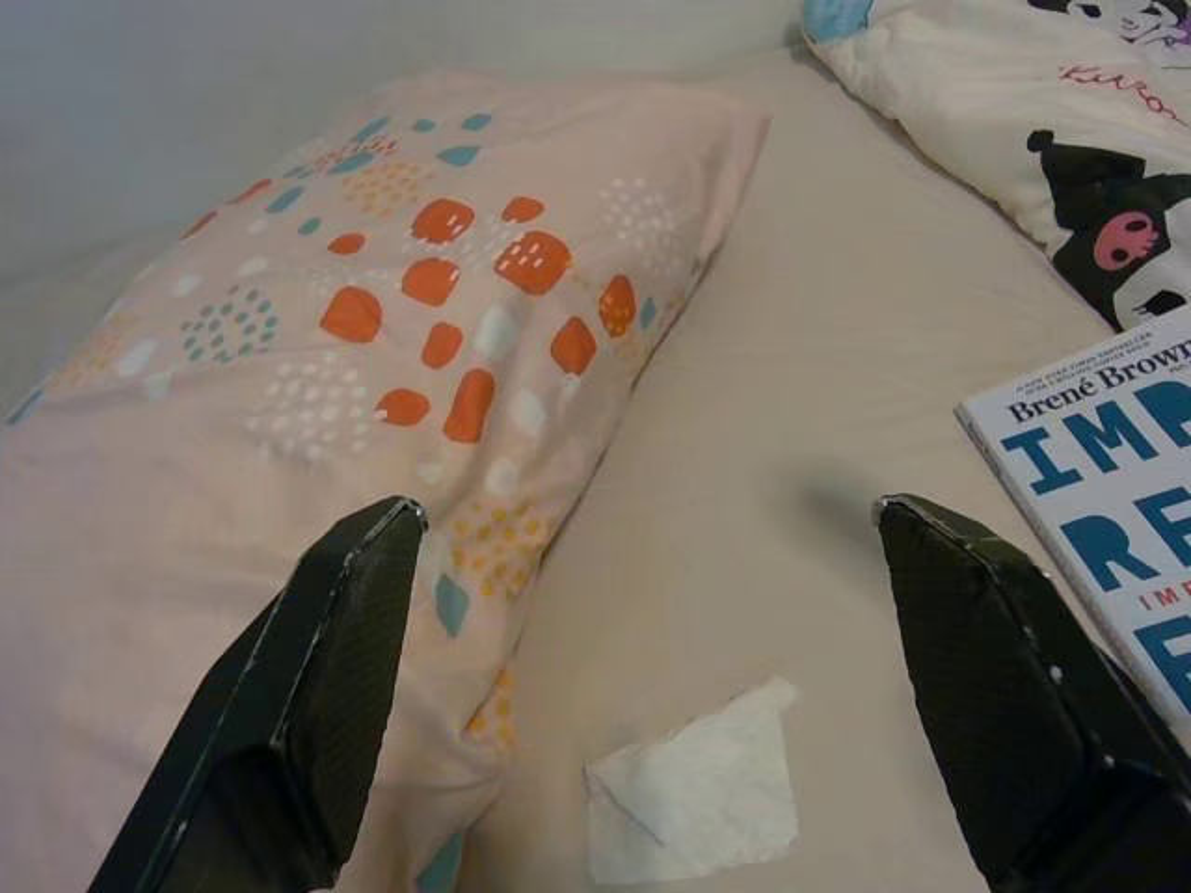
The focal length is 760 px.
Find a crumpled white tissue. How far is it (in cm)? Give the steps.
Pixel: (696, 793)
Opposite edges: (586, 813), (787, 766)
Apparent size = √((787 - 586)² + (813 - 766)²) = 206 px
Real size ≈ 9.5 cm
Depth = focal length × real size / apparent size = 760 × 9.5 / 206 = 35.0 cm
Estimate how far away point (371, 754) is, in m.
0.09
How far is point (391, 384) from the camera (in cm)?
34.9
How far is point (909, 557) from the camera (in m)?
0.10
